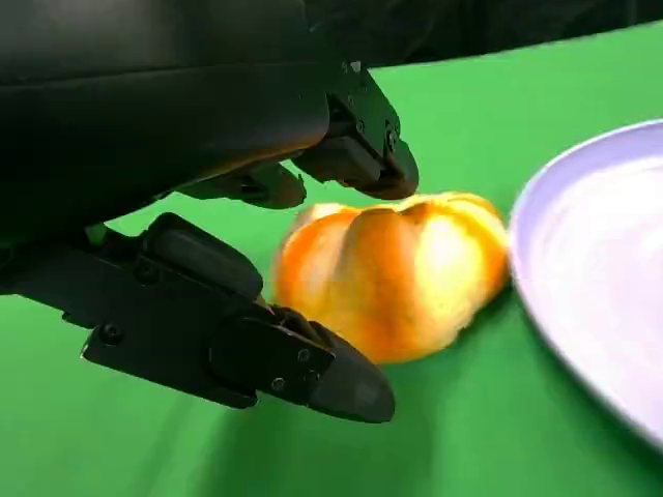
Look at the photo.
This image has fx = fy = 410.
Q1. Which is farther away in this picture, point x=359, y=29 or point x=278, y=464?
A1. Point x=359, y=29.

Q2. Tell me: point x=231, y=225 or point x=145, y=414, which is nearer the camera?
A2. Point x=145, y=414.

Q3. i need the depth for point x=629, y=363
A3. Approx. 5.6 inches.

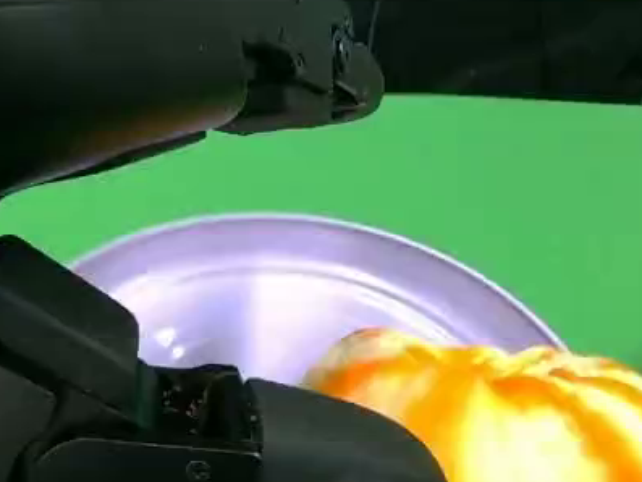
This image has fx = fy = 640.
Q4. Which is farther away in this picture, point x=371, y=167 or point x=450, y=76?
A4. Point x=450, y=76.

Q5. Tell me: point x=354, y=327 or point x=469, y=55, which is nearer the camera?
A5. Point x=354, y=327.

Q6. i need the depth for point x=461, y=274
A6. Approx. 10.5 inches.

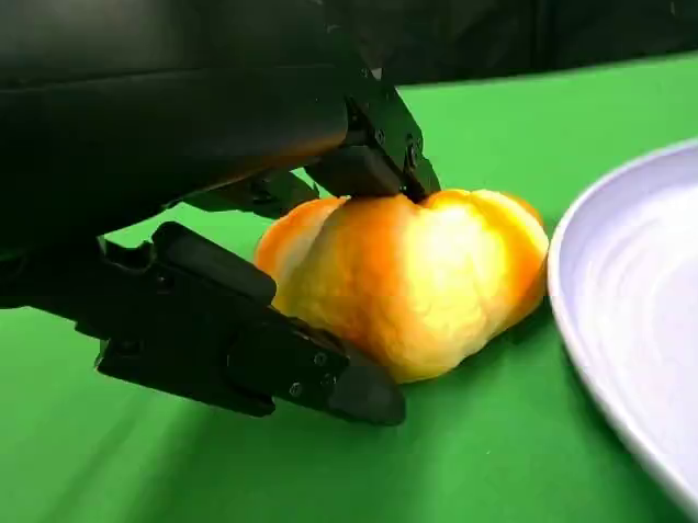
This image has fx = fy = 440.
Q7. Which is farther away in this picture, point x=169, y=486 or point x=511, y=20?
A7. Point x=511, y=20.

Q8. Tell me: point x=226, y=234 or point x=631, y=180, which is nearer the camera?
A8. Point x=631, y=180.

Q9. i need the depth for point x=672, y=93
A9. Approx. 11.1 inches.

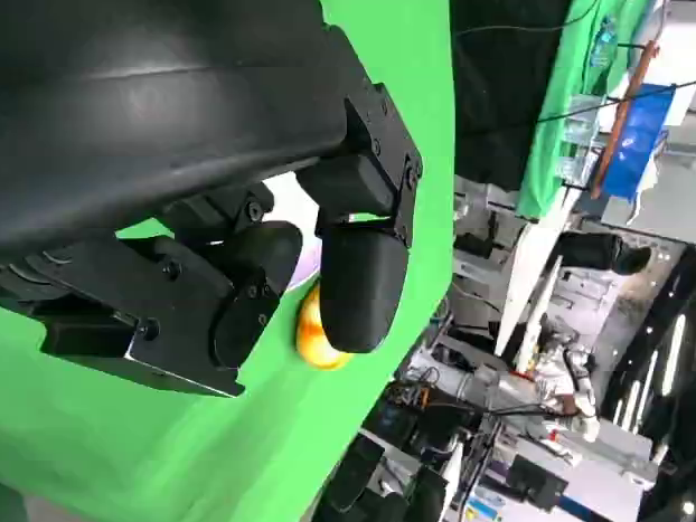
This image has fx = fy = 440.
Q10. Which is farther away in this picture, point x=533, y=220 or point x=223, y=448?
A10. Point x=533, y=220.

Q11. Tell me: point x=276, y=436 or point x=592, y=181, which is nearer the camera?
A11. Point x=276, y=436.

Q12. i need the depth for point x=647, y=34
A12. Approx. 50.1 inches.

